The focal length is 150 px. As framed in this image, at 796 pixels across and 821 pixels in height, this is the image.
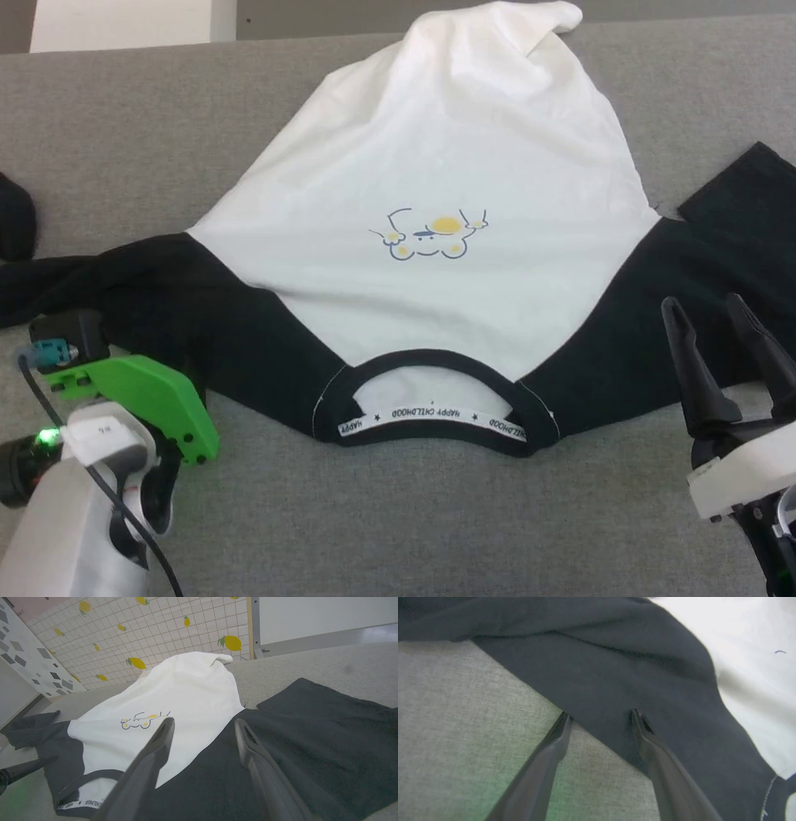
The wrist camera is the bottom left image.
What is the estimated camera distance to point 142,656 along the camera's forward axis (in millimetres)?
936

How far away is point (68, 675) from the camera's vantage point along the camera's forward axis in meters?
1.13

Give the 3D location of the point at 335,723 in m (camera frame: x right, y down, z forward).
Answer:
(0.156, 0.018, 0.170)

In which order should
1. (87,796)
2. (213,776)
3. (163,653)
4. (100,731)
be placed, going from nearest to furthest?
(213,776), (87,796), (100,731), (163,653)

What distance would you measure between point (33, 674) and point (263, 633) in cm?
175.2

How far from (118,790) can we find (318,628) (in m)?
1.17

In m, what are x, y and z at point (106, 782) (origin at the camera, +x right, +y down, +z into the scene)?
(-0.128, 0.104, 0.208)

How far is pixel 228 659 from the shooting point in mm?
372

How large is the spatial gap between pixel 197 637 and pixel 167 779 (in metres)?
0.77

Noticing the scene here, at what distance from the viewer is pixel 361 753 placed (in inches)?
5.60

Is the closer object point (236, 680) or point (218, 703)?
point (218, 703)

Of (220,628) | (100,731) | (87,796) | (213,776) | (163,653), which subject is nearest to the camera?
(213,776)

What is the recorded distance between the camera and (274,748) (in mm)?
172

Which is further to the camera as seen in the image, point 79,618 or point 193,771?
point 79,618

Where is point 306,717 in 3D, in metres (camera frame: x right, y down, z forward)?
(0.132, 0.013, 0.185)

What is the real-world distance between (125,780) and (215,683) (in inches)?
10.00

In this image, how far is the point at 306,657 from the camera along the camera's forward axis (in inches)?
11.86

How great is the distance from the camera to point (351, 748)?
148 mm

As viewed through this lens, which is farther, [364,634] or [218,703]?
[364,634]

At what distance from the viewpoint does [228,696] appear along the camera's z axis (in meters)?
0.26

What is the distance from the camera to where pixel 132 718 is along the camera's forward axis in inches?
11.09

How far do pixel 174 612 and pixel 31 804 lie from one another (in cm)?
81.1

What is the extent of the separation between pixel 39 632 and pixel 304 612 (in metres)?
1.56
